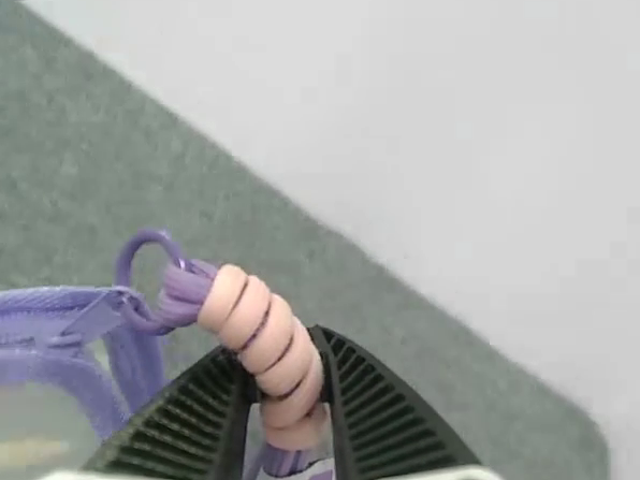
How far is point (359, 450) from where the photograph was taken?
87 millimetres

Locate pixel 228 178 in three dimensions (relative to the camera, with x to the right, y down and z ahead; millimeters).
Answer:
(-91, -61, 480)

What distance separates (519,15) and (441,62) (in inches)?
2.58

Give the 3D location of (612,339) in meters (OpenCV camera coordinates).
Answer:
(0.328, 0.112, 0.539)

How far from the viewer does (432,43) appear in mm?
398

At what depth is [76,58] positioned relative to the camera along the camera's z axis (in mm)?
454

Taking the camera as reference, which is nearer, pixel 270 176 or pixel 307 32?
pixel 307 32

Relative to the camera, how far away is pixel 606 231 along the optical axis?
463 mm

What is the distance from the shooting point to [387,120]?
1.461 feet

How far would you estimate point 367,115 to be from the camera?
17.59 inches

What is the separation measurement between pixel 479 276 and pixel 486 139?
6.41 inches

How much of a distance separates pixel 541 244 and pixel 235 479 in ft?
1.52

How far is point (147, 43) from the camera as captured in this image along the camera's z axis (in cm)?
45.3

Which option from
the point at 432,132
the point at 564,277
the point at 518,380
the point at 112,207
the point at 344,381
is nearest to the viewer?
the point at 344,381

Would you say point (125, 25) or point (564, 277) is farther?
point (564, 277)

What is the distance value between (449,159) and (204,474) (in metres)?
0.42

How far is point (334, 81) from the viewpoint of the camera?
0.43 m

